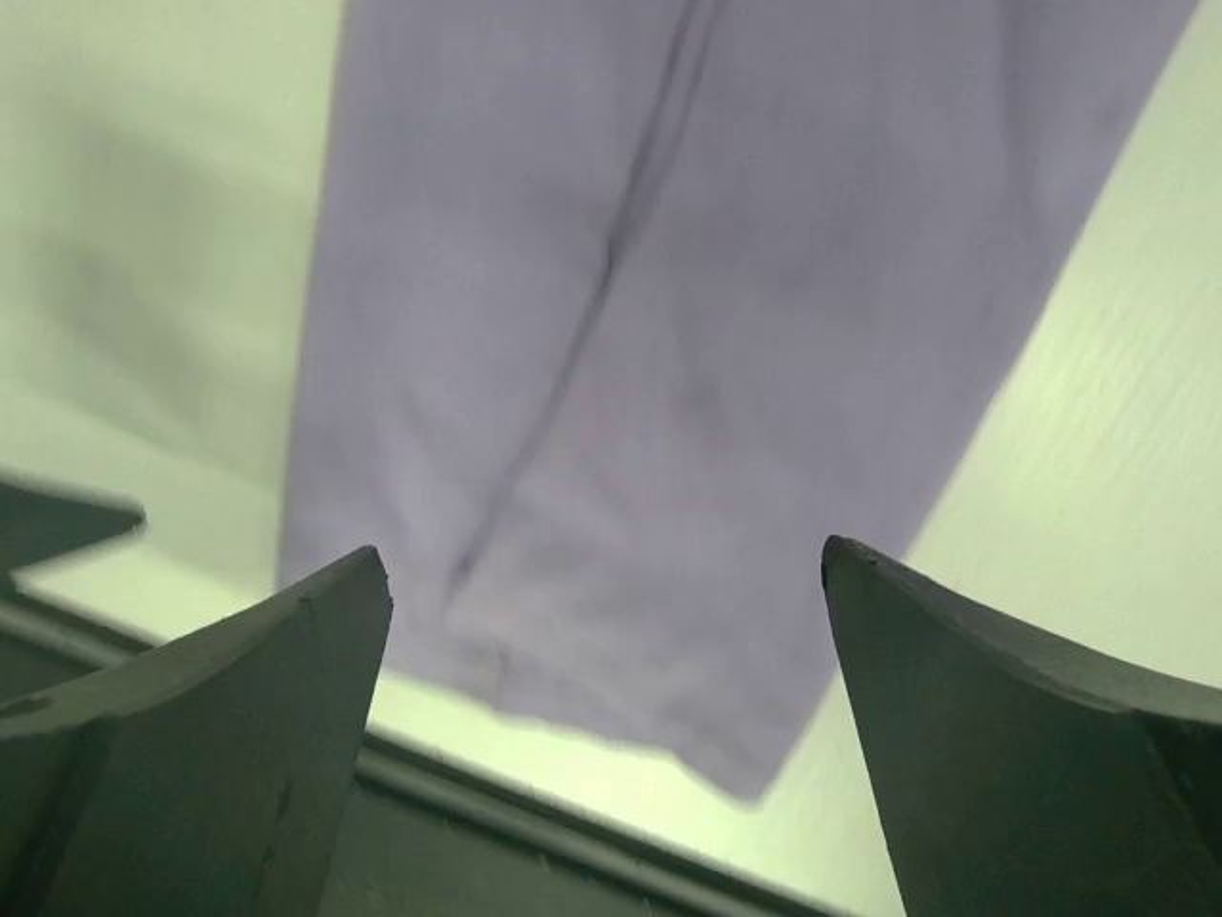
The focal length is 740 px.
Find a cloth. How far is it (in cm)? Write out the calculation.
Pixel: (680, 287)
Opposite edges: (308, 315), (986, 403)
Size in pixels = sqrt((986 - 308)^2 + (403 - 315)^2) = 684 px
Actual size ≈ 23.6 cm
Depth = focal length * actual size / size in pixels = 740 * 23.6 / 684 = 25.5 cm
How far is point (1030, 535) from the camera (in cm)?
25.3
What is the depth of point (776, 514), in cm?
26.7
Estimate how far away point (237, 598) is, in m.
0.322
